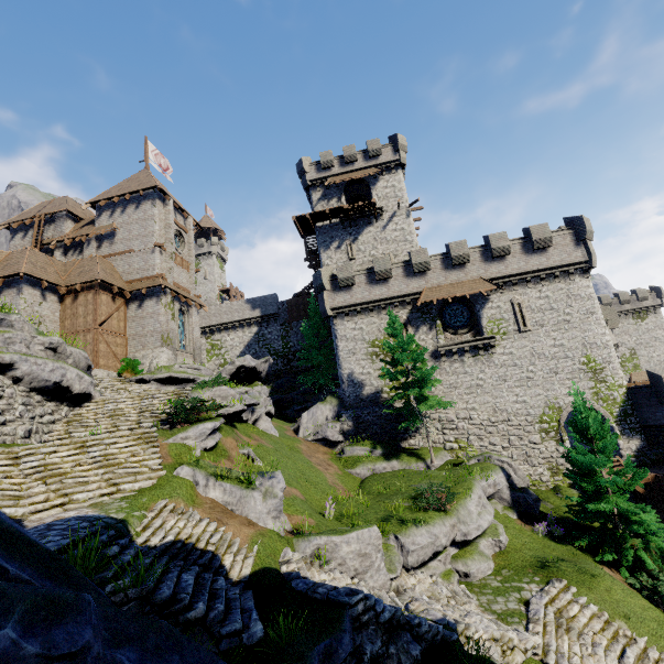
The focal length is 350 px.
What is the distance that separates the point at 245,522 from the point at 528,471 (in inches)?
821

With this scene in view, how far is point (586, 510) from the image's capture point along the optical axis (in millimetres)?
17256

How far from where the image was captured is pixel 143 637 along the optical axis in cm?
471

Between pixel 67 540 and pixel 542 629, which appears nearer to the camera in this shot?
pixel 67 540

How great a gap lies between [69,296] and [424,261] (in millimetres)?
26818

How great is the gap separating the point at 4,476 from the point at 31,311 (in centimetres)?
1819

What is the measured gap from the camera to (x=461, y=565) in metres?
14.9

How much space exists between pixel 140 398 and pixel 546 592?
62.1 feet

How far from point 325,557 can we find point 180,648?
6.60 meters

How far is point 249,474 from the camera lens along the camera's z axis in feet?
41.3

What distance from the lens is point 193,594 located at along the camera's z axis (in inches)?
265

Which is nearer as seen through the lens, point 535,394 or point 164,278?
point 535,394

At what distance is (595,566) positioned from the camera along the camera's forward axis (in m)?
14.8

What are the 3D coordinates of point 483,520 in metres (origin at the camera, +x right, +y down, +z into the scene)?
(6.81, 8.43, 16.11)

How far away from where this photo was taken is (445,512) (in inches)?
619

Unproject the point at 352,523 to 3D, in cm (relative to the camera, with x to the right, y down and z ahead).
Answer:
(82, 751, 1400)

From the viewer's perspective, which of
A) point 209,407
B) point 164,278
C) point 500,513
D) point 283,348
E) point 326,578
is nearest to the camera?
point 326,578

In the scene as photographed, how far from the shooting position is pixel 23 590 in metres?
3.56

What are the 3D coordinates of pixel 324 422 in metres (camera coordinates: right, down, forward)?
(-0.60, 6.85, 26.97)

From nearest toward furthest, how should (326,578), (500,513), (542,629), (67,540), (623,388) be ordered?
1. (67,540)
2. (326,578)
3. (542,629)
4. (500,513)
5. (623,388)

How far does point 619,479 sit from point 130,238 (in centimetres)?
3583

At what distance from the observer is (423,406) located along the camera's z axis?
2163 cm
